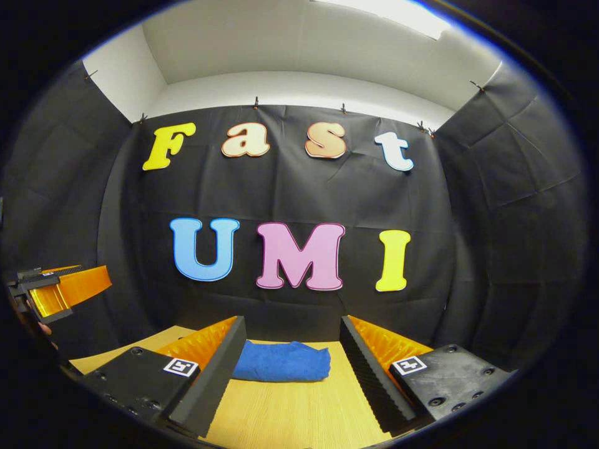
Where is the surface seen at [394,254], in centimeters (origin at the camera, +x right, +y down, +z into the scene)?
(46.1, 16.2, 87.6)

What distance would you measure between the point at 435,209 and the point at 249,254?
1026mm

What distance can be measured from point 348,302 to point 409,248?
0.43 metres

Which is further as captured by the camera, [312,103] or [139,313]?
[312,103]

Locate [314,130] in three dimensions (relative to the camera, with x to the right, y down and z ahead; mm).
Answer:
(89, -580, 976)

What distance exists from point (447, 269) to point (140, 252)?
5.549 feet

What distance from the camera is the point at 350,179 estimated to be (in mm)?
925

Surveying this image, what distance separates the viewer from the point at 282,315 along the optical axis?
2.667 ft

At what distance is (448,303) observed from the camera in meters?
0.83

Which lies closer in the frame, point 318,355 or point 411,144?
point 318,355

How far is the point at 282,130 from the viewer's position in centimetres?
95.6

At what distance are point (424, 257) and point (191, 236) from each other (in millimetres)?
1169

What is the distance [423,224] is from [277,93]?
4.374 feet

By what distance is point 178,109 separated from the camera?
39.40 inches

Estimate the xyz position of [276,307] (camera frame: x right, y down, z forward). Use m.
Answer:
(-0.101, 0.421, 0.814)

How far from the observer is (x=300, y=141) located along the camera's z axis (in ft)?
3.12

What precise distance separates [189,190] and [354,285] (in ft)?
3.06

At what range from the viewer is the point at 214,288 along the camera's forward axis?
0.81m

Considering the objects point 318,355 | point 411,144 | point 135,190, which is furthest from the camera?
point 411,144

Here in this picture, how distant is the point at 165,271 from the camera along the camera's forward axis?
795mm

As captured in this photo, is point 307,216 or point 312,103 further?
point 312,103

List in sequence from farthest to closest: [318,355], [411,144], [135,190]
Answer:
1. [411,144]
2. [135,190]
3. [318,355]

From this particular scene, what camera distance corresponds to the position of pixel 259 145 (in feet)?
3.03
